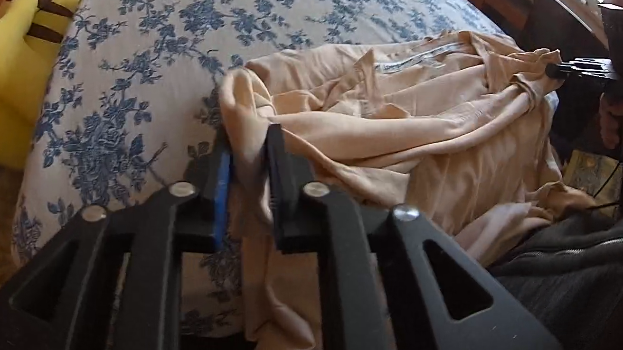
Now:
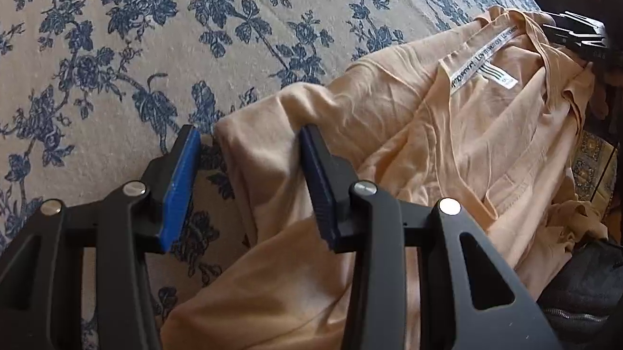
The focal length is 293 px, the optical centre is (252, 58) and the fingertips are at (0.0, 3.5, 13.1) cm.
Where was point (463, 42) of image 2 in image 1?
[408, 49]
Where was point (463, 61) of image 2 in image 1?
[404, 58]
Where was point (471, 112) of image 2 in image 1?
[404, 80]
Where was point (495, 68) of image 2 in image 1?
[432, 62]
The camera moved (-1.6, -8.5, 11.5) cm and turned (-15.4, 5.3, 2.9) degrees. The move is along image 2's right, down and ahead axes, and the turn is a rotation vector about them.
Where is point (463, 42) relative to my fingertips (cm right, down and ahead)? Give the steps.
Same point in image 1: (408, 49)
Lens distortion: too large to triangulate
Depth by eye ≈ 17.8 cm
Right of the camera ≈ 15.9 cm
Down from the camera ≈ -1.2 cm
From the fingertips = (right, down, depth) − fingertips = (15.9, -1.2, 17.8) − (0.0, 3.5, 13.1) = (15.9, -4.7, 4.7) cm
Would the fingertips close on that exact spot? no
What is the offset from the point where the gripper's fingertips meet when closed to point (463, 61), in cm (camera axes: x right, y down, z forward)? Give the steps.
Same point in image 1: (404, 58)
Lens distortion: too large to triangulate
Depth by eye ≈ 16.2 cm
Right of the camera ≈ 14.5 cm
Down from the camera ≈ 0.2 cm
From the fingertips = (right, down, depth) − fingertips = (14.5, 0.2, 16.2) − (0.0, 3.5, 13.1) = (14.5, -3.3, 3.1) cm
Would the fingertips close on that exact spot? no
